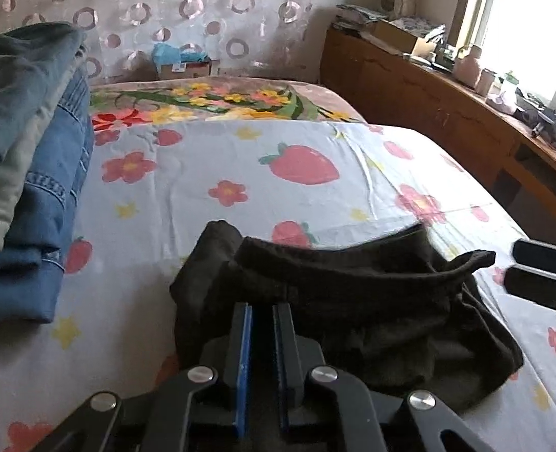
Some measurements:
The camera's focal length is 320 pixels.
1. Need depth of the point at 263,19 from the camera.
168.5 cm, roughly.
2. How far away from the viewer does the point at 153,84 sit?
About 113.8 cm.
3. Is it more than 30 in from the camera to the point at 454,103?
yes
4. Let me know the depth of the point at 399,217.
Somewhere near 29.5 cm.
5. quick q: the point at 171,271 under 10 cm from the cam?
no
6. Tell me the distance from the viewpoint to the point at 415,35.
I'd say 139.9 cm.
